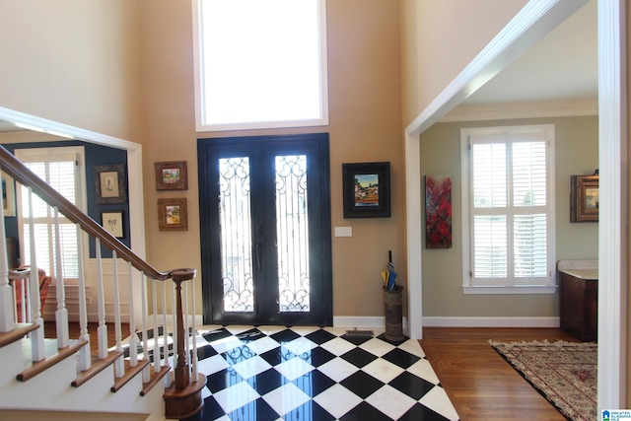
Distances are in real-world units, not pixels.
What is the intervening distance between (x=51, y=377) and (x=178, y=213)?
2.14 meters

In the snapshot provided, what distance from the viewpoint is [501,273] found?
315 centimetres

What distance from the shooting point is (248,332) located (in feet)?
10.1

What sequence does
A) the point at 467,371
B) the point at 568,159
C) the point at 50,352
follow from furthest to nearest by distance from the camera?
the point at 568,159 > the point at 467,371 > the point at 50,352

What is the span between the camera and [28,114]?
6.66 ft

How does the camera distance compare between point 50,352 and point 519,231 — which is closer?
point 50,352

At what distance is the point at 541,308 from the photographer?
311 cm

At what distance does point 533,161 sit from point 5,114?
16.4 feet

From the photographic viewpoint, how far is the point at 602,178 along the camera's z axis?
817 millimetres

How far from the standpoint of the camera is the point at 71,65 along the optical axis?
241 cm

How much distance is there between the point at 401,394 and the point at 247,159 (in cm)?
284

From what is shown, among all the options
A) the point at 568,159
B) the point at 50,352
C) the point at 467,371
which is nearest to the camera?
the point at 50,352

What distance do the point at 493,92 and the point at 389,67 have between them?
3.73ft

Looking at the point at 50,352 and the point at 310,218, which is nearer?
the point at 50,352

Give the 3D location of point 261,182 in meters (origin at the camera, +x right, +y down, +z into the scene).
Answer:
(-0.66, -0.34, 3.21)

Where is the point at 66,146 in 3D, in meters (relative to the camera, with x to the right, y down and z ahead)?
(-3.30, -0.85, 3.44)

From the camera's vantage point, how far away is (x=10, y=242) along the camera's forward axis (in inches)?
134

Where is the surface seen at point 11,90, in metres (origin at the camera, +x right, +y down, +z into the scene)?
(-2.29, -0.90, 1.95)

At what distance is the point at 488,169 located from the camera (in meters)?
3.13

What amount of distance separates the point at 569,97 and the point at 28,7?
5.24 m

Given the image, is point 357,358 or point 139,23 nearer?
point 357,358

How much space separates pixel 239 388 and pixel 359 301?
1.60 metres

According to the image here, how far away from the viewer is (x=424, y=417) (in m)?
1.85
